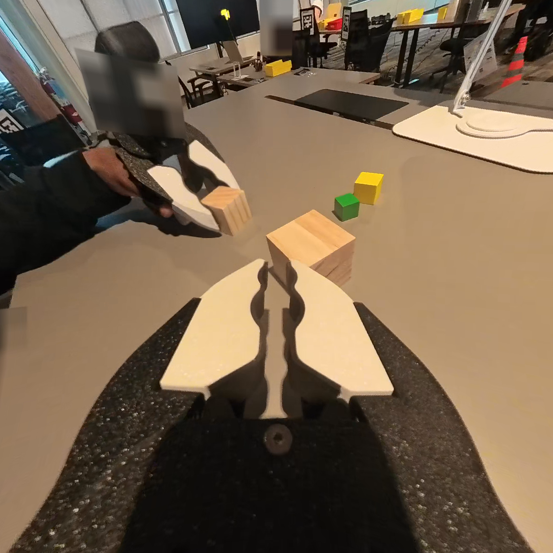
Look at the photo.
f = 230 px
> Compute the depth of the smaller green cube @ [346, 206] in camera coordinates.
24.9 centimeters
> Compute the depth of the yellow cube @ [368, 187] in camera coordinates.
25.9 centimeters
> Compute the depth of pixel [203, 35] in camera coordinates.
458.5 centimeters
